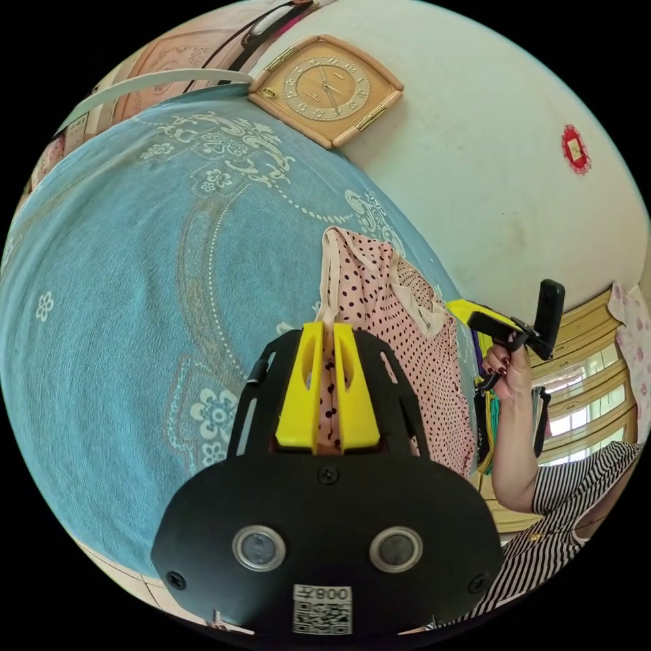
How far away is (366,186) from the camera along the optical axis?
0.459 metres

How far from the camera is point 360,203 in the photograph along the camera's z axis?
380 mm

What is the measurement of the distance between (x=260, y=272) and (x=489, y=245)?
1020 mm

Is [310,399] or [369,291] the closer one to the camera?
[310,399]

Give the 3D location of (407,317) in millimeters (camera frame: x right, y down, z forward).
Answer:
(145, -24, 330)

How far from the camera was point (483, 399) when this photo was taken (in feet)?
1.757

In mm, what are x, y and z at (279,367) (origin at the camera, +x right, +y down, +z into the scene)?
(-23, 17, 89)

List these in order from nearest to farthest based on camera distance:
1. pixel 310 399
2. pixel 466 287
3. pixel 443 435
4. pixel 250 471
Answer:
1. pixel 250 471
2. pixel 310 399
3. pixel 443 435
4. pixel 466 287

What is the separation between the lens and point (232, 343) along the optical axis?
12.8 centimetres

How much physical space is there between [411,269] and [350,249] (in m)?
0.239

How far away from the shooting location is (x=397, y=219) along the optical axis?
530 millimetres

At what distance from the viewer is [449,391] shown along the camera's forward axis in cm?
38.2

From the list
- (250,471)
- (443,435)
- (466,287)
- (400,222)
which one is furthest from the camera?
(466,287)

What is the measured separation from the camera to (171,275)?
109mm

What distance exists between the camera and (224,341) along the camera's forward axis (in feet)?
0.410

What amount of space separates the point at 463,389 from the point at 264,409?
633mm

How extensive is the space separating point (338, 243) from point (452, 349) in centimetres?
42.8

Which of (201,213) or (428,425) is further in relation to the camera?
(428,425)

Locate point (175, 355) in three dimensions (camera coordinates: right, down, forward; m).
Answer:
(-0.098, 0.016, 0.099)

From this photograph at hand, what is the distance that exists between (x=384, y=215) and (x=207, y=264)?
48.9 cm

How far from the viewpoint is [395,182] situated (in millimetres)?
534

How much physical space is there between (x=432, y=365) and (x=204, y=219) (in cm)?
42.4

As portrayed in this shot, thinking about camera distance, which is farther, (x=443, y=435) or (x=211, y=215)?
(x=443, y=435)
